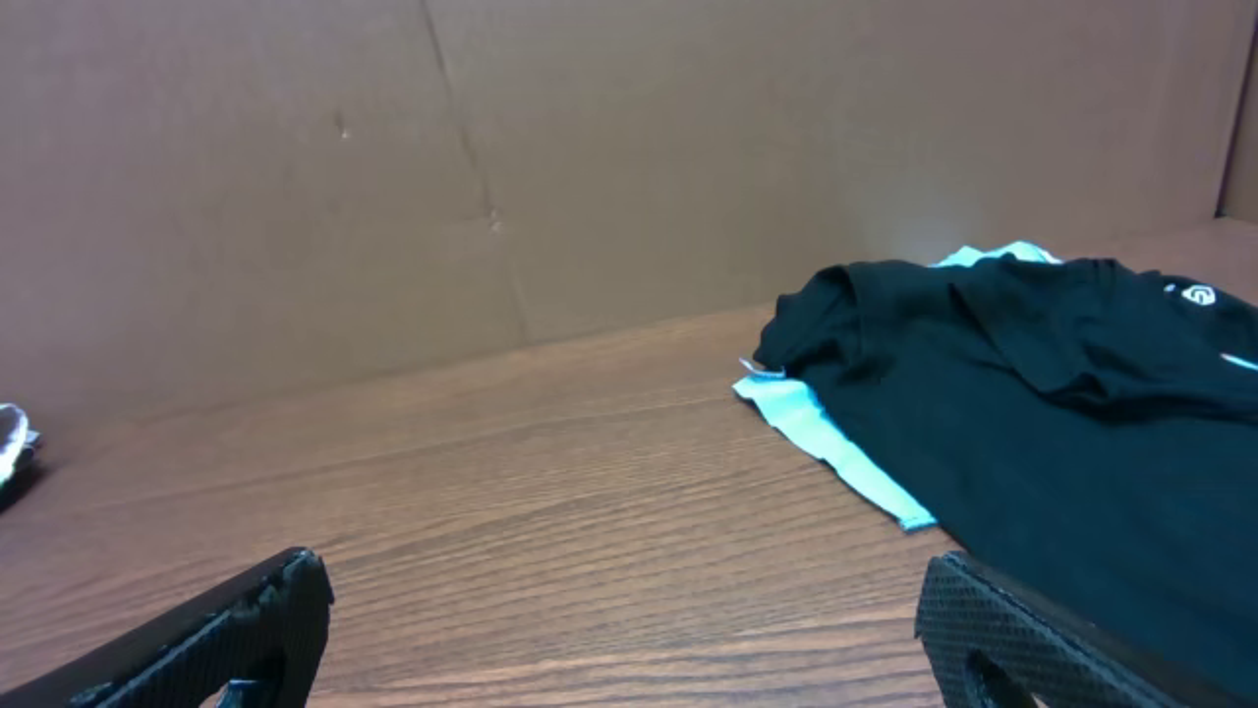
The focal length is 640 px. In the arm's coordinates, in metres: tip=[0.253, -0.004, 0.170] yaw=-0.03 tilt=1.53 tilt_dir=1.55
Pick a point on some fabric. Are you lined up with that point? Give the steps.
Fabric: at (793, 412)
Spot straight below the gripper: below the picture
Error right in the picture ≈ 0.081 m
Error up in the picture ≈ 0.308 m
Picture right, in the arm's axes = (cos(yaw), sin(yaw)) = (cos(-0.03), sin(-0.03)) = (1.000, -0.030)
Picture up, in the arm's axes = (-sin(yaw), cos(yaw)) = (0.030, 1.000)
Move = error right × picture right + error up × picture up = 0.081 × (1.000, -0.030) + 0.308 × (0.030, 1.000) = (0.090, 0.306) m
Target = tip + move = (0.253, -0.004) + (0.090, 0.306) = (0.343, 0.302) m
Distance to move = √(0.090² + 0.306²) = 0.319 m
Lined up (within 0.02 m)? 0.319 ≥ 0.02, so no
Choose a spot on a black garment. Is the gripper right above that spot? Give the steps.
Black garment: at (1029, 382)
Spot straight below the gripper: below the picture
Error right in the picture ≈ 0.209 m
Error up in the picture ≈ 0.255 m
Picture right, in the arm's axes = (cos(yaw), sin(yaw)) = (cos(-0.03), sin(-0.03)) = (1.000, -0.030)
Picture up, in the arm's axes = (-sin(yaw), cos(yaw)) = (0.030, 1.000)
Move = error right × picture right + error up × picture up = 0.209 × (1.000, -0.030) + 0.255 × (0.030, 1.000) = (0.217, 0.249) m
Target = tip + move = (0.253, -0.004) + (0.217, 0.249) = (0.470, 0.245) m
Distance to move = √(0.217² + 0.249²) = 0.330 m
Lined up (within 0.02 m)? 0.330 ≥ 0.02, so no
